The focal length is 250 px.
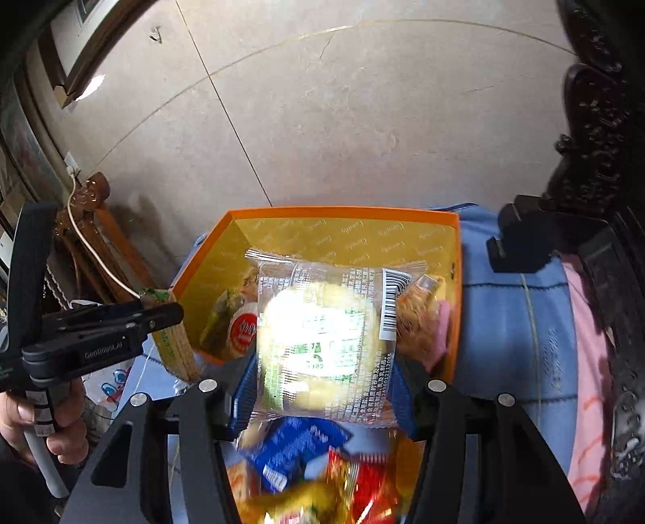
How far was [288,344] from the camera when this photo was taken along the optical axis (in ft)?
0.303

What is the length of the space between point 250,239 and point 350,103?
0.888ft

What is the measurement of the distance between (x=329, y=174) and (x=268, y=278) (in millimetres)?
301

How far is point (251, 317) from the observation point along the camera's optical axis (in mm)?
280

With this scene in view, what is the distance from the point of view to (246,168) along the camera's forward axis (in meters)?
0.380

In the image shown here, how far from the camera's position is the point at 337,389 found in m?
0.089

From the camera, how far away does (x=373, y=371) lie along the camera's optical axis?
0.090 m

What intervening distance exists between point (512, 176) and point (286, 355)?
0.381 metres

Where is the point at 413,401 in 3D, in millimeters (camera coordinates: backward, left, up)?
(-69, -28, -41)

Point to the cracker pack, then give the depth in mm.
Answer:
(173, 338), 187 mm

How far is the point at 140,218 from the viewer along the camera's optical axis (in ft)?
1.851

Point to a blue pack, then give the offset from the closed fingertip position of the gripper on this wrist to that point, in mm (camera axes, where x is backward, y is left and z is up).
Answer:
(294,448), offset (-79, 33, -142)

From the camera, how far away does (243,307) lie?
292 mm

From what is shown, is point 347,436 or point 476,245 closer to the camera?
point 347,436

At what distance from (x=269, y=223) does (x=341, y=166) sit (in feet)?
0.455

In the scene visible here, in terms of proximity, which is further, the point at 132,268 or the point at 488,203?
the point at 132,268

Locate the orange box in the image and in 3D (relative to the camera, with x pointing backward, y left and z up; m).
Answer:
(455, 306), at (-0.187, -0.109, -0.027)

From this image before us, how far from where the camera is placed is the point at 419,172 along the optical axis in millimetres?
319

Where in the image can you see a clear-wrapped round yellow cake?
(323, 334)

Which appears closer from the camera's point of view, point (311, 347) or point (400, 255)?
point (311, 347)

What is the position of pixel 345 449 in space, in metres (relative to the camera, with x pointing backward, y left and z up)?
(-0.221, -0.021, -0.190)
